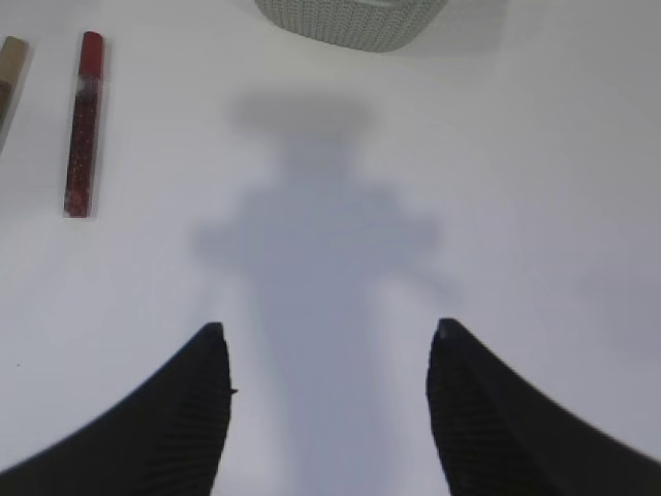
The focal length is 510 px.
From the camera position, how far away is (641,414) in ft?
1.20

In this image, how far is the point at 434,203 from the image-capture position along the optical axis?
1.231ft

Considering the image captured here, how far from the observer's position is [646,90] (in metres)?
0.41

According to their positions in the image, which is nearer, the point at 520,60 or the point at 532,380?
the point at 532,380

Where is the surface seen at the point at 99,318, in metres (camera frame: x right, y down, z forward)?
(-0.151, 0.059, 0.332)

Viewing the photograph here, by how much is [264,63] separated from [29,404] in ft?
0.91

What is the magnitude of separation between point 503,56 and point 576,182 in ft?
0.38

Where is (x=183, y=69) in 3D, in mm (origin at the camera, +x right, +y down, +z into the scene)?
(-108, -115, 370)

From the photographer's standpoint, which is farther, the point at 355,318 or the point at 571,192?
the point at 571,192

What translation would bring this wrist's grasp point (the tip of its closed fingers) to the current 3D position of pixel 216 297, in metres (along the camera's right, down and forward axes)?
(-0.078, 0.021, 0.222)

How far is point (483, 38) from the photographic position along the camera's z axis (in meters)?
0.41

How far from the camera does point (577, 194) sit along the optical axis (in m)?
0.39

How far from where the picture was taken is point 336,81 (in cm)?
38.3

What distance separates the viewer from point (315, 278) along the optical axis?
1.161 ft

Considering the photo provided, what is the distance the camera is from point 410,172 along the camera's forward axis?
37.7 cm

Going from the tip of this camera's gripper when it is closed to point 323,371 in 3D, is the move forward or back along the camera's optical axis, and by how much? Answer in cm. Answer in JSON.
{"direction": "forward", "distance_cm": 22.2}

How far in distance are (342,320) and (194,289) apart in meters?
0.10

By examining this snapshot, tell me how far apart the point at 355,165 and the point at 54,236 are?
8.28 inches

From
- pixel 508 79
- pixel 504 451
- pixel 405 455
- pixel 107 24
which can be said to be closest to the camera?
pixel 504 451

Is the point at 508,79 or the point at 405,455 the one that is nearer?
the point at 405,455

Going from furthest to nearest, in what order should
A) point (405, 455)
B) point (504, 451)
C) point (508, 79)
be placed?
point (508, 79)
point (405, 455)
point (504, 451)

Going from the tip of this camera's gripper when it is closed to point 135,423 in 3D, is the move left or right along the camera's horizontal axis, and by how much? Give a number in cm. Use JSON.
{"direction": "left", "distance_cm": 2.8}

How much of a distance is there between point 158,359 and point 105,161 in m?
0.14

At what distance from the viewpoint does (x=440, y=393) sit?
0.359 ft

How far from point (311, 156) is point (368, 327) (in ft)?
0.42

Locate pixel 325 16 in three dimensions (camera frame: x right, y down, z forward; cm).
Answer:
(-0.5, -14.2, 34.0)

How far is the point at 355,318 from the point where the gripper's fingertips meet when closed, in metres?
0.23
